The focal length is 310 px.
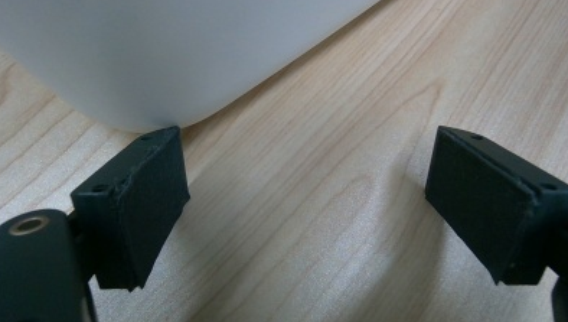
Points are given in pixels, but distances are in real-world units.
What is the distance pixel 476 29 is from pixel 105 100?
0.465 feet

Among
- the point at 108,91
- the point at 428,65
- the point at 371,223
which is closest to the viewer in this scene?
the point at 108,91

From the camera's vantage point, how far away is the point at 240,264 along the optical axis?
94mm

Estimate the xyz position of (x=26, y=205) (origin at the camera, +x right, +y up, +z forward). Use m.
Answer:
(-0.083, -0.014, 0.102)

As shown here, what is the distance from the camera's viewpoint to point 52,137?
0.111m

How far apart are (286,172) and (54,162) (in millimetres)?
79

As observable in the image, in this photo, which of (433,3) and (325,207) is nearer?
(325,207)

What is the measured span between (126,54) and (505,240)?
84 mm

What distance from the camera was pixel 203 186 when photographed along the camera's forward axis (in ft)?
0.341

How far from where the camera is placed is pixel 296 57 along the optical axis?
119 mm

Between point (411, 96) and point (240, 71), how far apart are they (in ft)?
0.220

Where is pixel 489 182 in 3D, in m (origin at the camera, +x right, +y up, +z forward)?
(0.042, -0.004, 0.063)

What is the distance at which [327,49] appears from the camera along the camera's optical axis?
0.412 ft

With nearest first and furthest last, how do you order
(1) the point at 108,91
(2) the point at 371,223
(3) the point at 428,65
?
(1) the point at 108,91 → (2) the point at 371,223 → (3) the point at 428,65

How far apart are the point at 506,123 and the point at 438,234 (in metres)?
0.052

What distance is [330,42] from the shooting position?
12.7cm

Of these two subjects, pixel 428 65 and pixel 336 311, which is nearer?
pixel 336 311

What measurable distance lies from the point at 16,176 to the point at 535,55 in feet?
0.652

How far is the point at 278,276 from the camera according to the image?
92mm

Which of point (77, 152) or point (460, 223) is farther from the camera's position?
point (77, 152)

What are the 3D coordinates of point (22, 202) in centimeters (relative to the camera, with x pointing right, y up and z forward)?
(-8.5, -1.4, 10.2)

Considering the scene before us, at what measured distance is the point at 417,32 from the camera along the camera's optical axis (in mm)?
129

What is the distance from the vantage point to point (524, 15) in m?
0.133
